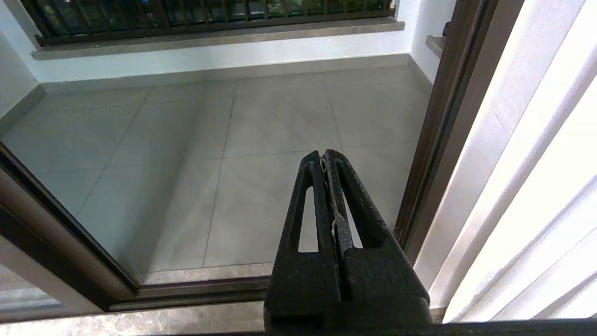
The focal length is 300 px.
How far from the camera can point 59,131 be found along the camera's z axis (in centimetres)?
179.7

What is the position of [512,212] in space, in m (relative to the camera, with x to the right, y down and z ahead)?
(0.344, 0.068, 0.476)

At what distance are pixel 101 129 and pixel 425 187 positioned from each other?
1.865 meters

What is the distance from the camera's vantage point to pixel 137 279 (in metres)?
1.112

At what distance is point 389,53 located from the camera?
219.8cm

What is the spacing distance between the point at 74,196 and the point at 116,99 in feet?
2.805

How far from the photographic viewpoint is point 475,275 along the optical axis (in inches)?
23.59

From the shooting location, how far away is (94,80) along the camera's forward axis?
2.148 metres

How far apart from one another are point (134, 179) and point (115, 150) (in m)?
0.294

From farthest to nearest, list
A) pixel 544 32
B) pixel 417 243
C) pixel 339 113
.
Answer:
pixel 339 113 → pixel 417 243 → pixel 544 32

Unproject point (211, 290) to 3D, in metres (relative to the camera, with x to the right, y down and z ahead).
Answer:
(-0.309, 0.426, 1.048)

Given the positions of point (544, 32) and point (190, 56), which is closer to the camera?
point (544, 32)

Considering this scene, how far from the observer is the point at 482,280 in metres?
0.596

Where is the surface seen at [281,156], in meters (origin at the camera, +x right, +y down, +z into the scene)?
(-0.094, -0.069, 1.554)

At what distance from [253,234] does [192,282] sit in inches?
11.31

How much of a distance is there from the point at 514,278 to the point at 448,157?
245 mm

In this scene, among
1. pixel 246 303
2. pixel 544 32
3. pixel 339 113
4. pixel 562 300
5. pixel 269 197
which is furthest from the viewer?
pixel 339 113

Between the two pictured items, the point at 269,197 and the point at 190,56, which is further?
the point at 190,56

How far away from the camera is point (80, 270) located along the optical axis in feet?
3.034

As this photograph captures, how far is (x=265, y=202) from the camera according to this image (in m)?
1.344

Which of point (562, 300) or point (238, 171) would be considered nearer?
point (562, 300)

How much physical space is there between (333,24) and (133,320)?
2.002m

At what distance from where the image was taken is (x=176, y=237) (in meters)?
1.239
